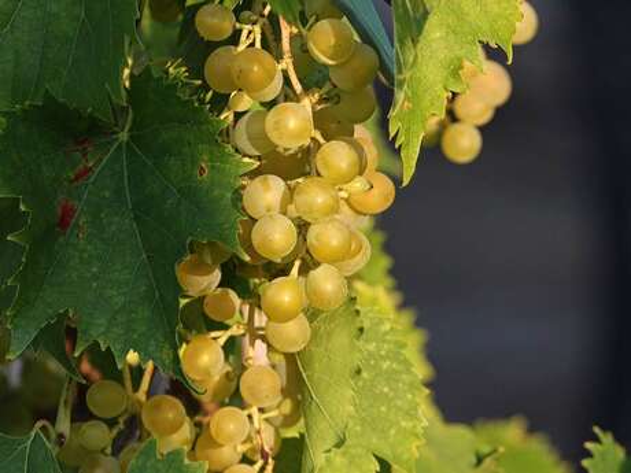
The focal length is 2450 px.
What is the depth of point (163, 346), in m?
0.706
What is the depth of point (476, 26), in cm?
71.3
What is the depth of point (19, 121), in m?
0.713
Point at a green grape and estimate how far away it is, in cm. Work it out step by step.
Pixel: (284, 165)
Edges: (257, 167), (307, 165)
Apparent size = √((307 − 257)² + (167 − 165)²) = 50 px
Actual size ≈ 1.5 cm
Depth = focal length × actual size ÷ apparent size = 2450 × 1.5 ÷ 50 = 73.5 cm
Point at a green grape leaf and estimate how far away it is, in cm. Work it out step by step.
Pixel: (358, 394)
Edges: (350, 303), (366, 472)
Apparent size = √((366 − 350)² + (472 − 303)²) = 170 px
Actual size ≈ 5.3 cm
Depth = focal length × actual size ÷ apparent size = 2450 × 5.3 ÷ 170 = 76.4 cm
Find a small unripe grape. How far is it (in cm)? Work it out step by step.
Pixel: (375, 195)
Edges: (357, 210), (391, 180)
Apparent size = √((391 − 357)² + (210 − 180)²) = 45 px
Actual size ≈ 1.4 cm
Depth = focal length × actual size ÷ apparent size = 2450 × 1.4 ÷ 45 = 76.2 cm
